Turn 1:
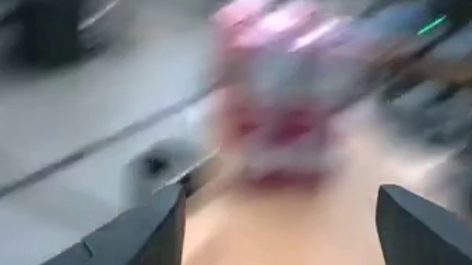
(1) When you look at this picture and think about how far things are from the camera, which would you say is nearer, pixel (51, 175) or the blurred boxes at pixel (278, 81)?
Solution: blurred boxes at pixel (278, 81)
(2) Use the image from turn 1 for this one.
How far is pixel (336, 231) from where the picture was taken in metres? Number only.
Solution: 0.35
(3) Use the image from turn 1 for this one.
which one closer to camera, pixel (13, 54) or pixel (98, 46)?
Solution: pixel (13, 54)
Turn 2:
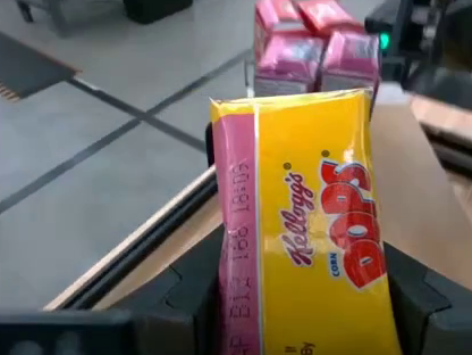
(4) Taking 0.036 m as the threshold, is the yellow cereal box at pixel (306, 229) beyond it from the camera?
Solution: yes
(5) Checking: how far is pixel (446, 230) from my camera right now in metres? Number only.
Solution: 0.29
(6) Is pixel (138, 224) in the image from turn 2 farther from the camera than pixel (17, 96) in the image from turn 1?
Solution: no
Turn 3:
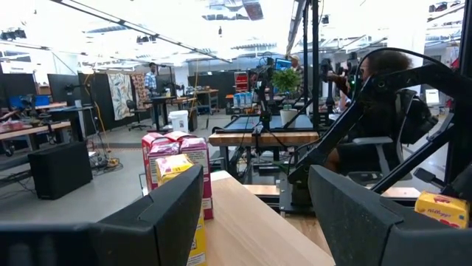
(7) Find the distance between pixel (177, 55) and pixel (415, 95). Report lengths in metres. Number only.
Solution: 4.55
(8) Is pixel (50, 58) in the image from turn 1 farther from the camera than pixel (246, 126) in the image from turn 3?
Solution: yes
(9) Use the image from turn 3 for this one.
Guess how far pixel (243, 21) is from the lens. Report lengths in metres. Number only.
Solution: 4.90
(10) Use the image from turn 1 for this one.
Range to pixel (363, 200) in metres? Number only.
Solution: 0.39
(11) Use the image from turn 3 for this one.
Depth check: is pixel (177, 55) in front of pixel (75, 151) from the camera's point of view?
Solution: no
